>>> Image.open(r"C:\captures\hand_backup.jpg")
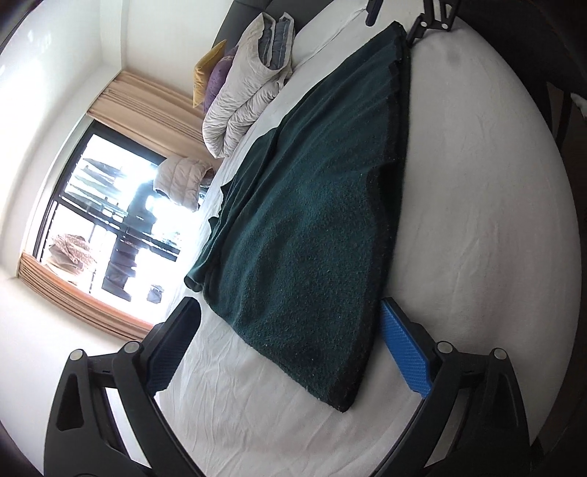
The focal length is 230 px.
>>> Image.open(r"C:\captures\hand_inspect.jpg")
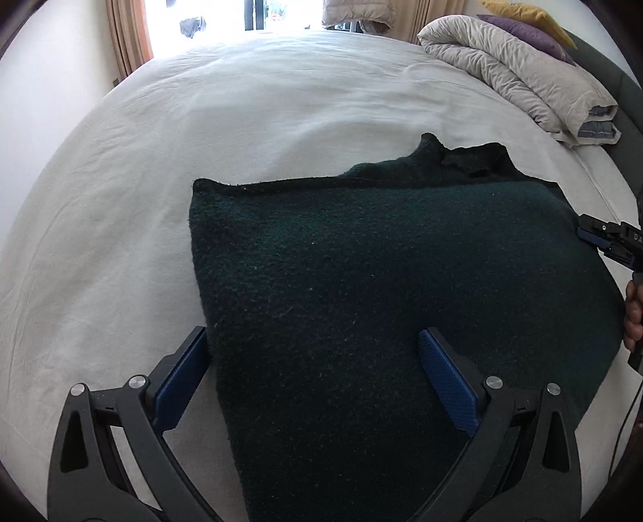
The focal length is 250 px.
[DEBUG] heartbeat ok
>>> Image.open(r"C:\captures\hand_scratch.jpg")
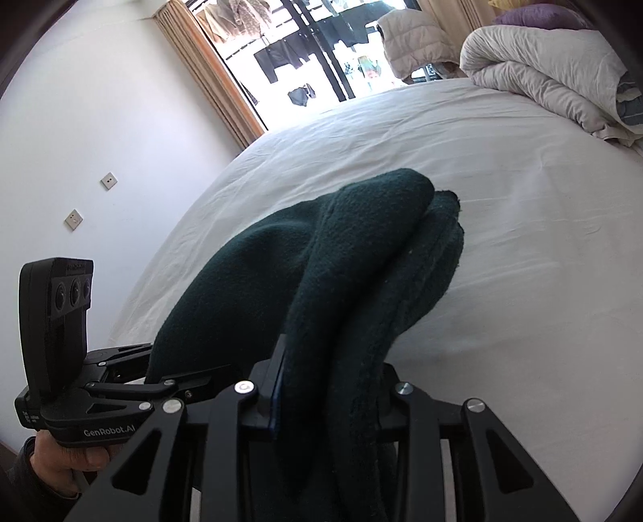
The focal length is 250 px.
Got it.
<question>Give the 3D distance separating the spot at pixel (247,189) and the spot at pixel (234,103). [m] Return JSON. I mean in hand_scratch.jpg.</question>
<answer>{"answer_m": 1.84}</answer>
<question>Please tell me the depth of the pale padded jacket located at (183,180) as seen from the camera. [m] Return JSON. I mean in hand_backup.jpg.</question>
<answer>{"answer_m": 2.23}</answer>
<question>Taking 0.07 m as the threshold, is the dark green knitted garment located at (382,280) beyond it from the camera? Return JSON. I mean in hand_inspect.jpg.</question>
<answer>{"answer": true}</answer>
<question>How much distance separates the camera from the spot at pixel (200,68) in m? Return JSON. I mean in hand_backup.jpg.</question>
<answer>{"answer_m": 1.13}</answer>
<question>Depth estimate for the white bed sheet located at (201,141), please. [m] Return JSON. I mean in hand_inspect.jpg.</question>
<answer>{"answer_m": 0.22}</answer>
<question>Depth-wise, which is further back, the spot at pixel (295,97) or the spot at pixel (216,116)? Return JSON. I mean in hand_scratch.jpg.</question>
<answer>{"answer": "spot at pixel (295,97)"}</answer>
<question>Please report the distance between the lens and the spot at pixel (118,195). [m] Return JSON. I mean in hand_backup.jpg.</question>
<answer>{"answer_m": 2.61}</answer>
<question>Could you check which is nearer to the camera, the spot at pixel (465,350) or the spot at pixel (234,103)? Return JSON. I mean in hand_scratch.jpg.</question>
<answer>{"answer": "spot at pixel (465,350)"}</answer>
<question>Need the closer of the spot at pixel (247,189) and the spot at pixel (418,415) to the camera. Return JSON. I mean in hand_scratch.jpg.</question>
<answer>{"answer": "spot at pixel (418,415)"}</answer>
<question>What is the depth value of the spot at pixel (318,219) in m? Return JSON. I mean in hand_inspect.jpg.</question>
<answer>{"answer_m": 0.15}</answer>
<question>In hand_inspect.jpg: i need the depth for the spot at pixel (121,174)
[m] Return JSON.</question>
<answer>{"answer_m": 0.19}</answer>
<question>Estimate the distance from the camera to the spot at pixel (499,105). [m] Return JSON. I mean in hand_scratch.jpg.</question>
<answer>{"answer_m": 0.46}</answer>
